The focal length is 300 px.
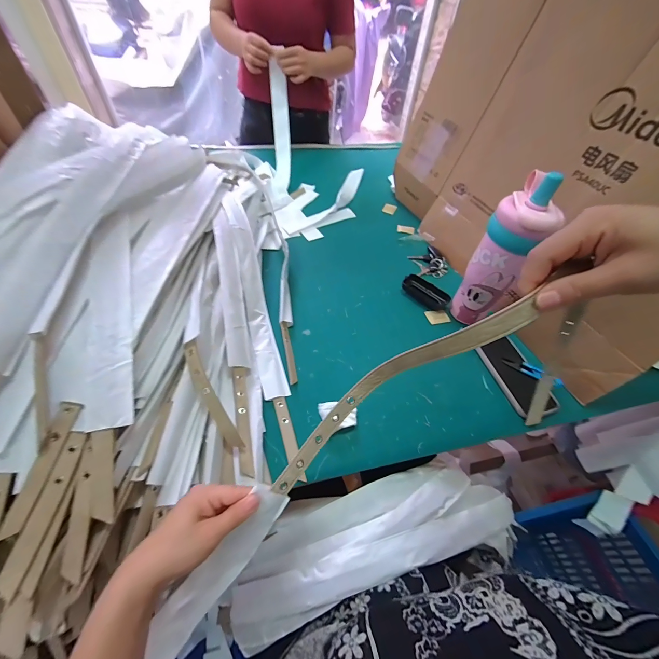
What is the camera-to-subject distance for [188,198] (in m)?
0.604

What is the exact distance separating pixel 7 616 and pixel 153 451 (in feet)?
0.532

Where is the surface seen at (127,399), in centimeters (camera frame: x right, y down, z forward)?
(-23.7, 8.2, 35.1)

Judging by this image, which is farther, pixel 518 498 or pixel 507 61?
pixel 518 498

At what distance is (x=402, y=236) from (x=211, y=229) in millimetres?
534

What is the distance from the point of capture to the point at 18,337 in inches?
12.80

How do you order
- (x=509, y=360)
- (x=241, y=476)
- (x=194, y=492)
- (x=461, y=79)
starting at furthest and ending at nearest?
(x=461, y=79) → (x=509, y=360) → (x=241, y=476) → (x=194, y=492)

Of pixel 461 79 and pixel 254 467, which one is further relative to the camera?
pixel 461 79

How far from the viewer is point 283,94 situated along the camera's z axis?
37.56 inches

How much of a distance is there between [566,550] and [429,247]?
107.3 cm

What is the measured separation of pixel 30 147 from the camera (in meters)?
0.434

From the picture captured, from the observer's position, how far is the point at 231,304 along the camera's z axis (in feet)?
1.814

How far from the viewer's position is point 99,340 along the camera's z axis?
0.363 m

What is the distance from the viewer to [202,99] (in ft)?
7.232

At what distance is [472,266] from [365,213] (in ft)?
1.518

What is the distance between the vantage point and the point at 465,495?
50.9cm

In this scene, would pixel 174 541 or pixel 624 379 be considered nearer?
pixel 174 541

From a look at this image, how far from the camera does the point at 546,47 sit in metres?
0.575

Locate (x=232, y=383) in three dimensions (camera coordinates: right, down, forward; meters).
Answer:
(-0.161, 0.090, 0.498)

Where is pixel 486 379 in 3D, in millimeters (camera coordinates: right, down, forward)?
(303, 97, 577)

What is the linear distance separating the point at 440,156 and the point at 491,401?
0.642 metres

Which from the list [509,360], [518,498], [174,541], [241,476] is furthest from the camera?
[518,498]

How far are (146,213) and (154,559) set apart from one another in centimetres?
49.9
